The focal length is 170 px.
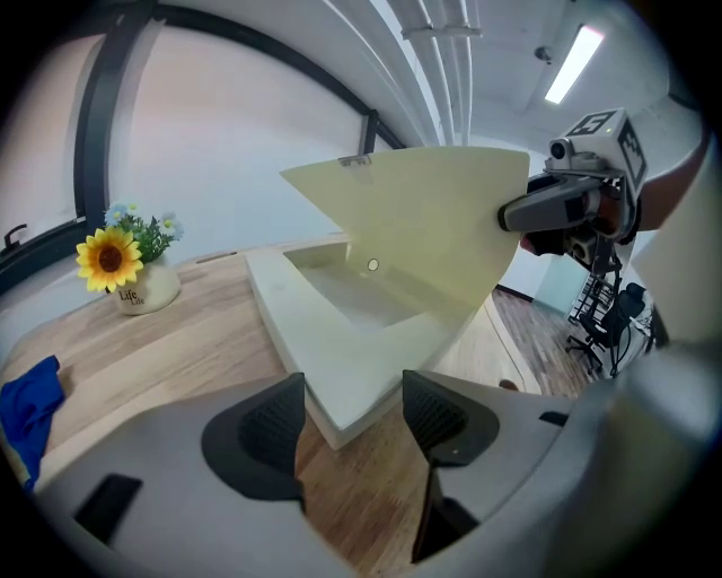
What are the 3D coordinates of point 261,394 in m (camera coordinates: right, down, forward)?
(-0.040, 0.043, 0.058)

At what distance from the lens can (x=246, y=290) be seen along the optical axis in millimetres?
276

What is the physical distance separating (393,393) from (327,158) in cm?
139.4

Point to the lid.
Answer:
(428, 225)

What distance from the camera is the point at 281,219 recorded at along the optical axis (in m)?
0.94

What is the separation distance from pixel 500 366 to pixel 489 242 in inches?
7.09

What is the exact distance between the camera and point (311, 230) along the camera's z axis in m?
1.19

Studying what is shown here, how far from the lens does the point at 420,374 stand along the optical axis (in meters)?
0.08

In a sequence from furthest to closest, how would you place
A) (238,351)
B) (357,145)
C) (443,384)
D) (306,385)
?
(357,145)
(238,351)
(306,385)
(443,384)

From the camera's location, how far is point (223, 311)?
218mm

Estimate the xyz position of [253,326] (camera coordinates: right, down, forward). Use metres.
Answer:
(-0.140, 0.050, 0.203)

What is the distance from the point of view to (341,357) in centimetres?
10.2

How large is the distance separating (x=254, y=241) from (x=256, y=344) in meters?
0.87

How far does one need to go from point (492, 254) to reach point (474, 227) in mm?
34

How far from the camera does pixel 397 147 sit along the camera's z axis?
165.1 centimetres

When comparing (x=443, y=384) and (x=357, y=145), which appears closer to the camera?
(x=443, y=384)

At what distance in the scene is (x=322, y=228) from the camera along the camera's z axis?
1272 millimetres

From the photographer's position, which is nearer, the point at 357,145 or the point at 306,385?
the point at 306,385
